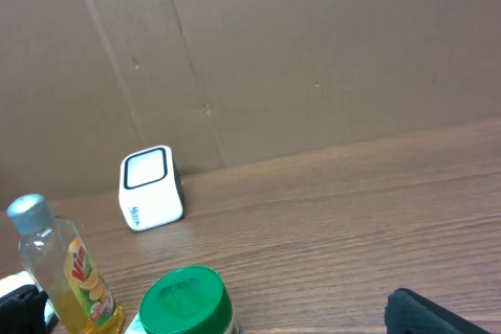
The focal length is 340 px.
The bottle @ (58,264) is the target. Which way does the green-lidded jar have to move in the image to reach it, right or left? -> left
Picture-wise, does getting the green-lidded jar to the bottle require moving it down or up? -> up
